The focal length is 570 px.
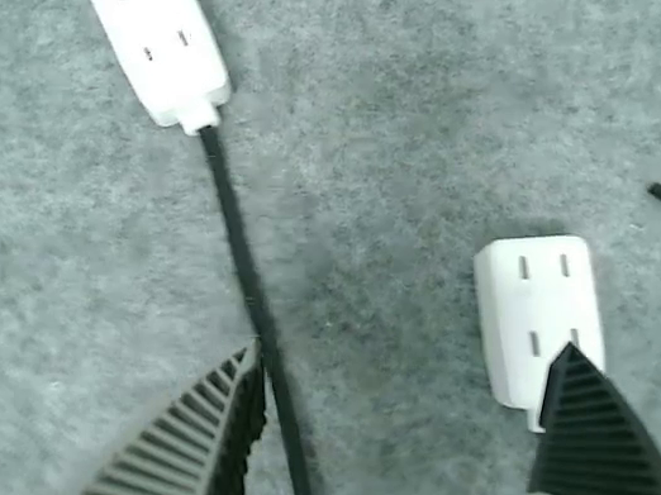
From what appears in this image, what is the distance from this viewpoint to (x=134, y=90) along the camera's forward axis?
0.604 ft

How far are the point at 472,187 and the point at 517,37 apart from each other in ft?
0.170

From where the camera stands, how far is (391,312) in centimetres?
18.4

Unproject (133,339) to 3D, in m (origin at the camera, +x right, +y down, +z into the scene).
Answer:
(-0.062, 0.029, 0.178)

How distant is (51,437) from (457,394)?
127 mm

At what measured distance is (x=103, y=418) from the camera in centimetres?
17.6

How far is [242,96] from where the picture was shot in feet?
0.618

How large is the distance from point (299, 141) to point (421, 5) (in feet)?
0.196

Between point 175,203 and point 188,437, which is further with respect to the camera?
point 175,203

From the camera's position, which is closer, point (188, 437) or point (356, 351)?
point (188, 437)

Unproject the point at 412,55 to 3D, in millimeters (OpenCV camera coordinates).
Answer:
(27, -63, 191)

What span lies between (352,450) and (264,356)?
40mm

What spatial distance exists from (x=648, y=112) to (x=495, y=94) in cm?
5.1

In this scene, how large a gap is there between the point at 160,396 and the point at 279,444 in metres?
0.040

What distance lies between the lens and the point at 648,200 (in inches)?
7.57

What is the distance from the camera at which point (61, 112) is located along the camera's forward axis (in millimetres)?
183

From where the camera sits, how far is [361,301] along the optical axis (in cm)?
18.3

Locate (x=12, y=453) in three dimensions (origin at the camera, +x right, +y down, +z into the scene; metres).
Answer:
(-0.097, 0.063, 0.173)

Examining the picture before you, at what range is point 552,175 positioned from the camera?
7.52 inches

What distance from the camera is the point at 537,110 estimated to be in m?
0.193
